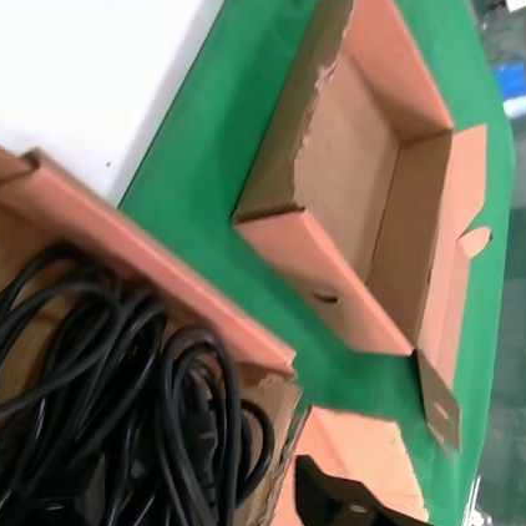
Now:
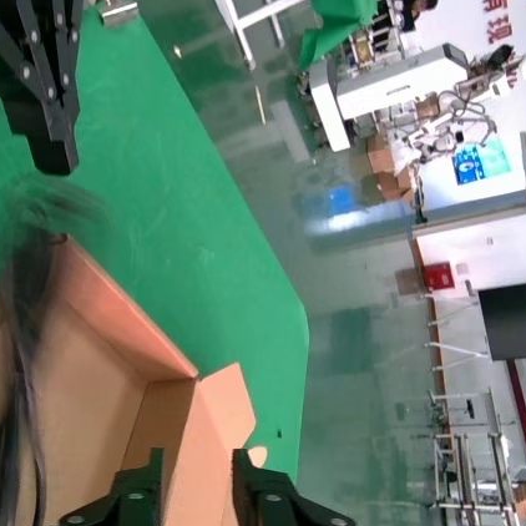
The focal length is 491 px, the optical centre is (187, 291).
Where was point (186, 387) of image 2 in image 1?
[442, 139]
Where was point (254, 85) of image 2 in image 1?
out of view
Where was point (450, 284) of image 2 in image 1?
out of view
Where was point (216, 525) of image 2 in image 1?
[446, 284]
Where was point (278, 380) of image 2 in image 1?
[490, 191]
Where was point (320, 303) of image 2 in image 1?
hidden
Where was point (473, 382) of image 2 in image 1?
out of view
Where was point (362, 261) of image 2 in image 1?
out of view
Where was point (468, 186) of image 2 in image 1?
out of view
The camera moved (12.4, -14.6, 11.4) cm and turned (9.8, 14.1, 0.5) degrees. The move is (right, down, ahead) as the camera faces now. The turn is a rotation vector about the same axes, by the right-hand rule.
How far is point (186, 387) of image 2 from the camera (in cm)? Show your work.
Same point in image 1: (442, 139)
Lens distortion: small
With the camera's turn undone = (442, 139) rotated by (-9.8, -14.1, -0.5) degrees = (297, 235)
Disparity in y = 235 − 387 = -152 px
Pixels from centre = 235 − 291 = -56 px
Depth = (focal length × move down − pixels from centre × move ahead) ÷ disparity = (491 × (-14.6) − (-56) × 11.4) ÷ (-152) = (-7168.6 − (-638.4)) ÷ (-152) = -6530.2 ÷ (-152) = 43.0 cm
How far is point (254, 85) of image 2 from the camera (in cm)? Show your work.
Same point in image 1: out of view, so can't triangulate
Depth by eye ≈ 333.8 cm
